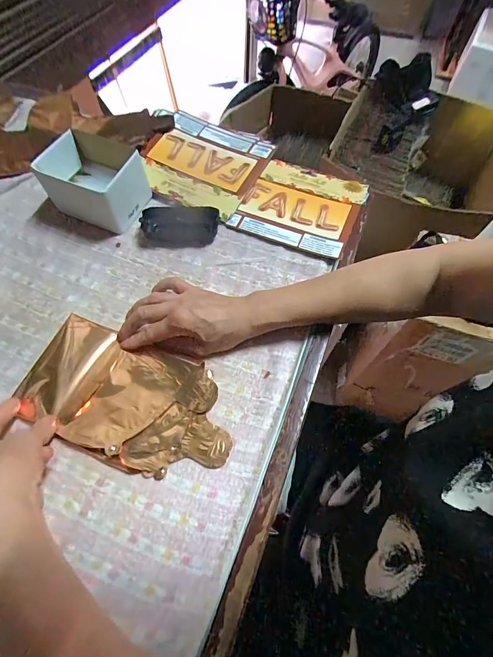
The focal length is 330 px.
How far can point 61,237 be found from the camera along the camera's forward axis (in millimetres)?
478

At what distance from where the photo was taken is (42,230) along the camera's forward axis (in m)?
0.483

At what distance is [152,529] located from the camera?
0.318m

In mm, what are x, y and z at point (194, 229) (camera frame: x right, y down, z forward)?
(-75, -143, 477)

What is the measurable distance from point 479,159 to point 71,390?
136.1 centimetres

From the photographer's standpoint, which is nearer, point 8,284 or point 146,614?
point 146,614

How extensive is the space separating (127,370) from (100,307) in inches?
4.07

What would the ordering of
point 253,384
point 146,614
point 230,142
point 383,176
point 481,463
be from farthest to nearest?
point 383,176 > point 230,142 > point 253,384 > point 146,614 > point 481,463

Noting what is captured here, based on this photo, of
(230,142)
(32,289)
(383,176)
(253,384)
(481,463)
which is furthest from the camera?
(383,176)

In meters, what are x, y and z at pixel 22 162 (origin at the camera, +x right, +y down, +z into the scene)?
(-0.367, -0.272, 0.541)

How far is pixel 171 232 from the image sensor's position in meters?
0.478

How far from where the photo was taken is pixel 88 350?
0.403 meters

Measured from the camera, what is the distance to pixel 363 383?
933 millimetres

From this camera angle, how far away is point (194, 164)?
0.529 meters

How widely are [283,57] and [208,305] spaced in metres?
1.253

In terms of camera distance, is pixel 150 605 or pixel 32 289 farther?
pixel 32 289

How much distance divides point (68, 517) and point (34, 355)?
0.628 feet

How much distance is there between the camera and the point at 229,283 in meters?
0.450

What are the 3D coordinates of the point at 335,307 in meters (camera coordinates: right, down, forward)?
(0.101, -0.024, 0.374)

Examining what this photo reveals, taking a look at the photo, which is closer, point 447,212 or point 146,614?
point 146,614

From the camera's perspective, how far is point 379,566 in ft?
0.703

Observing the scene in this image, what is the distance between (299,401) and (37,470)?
0.254 meters

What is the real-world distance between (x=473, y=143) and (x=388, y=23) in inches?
61.64
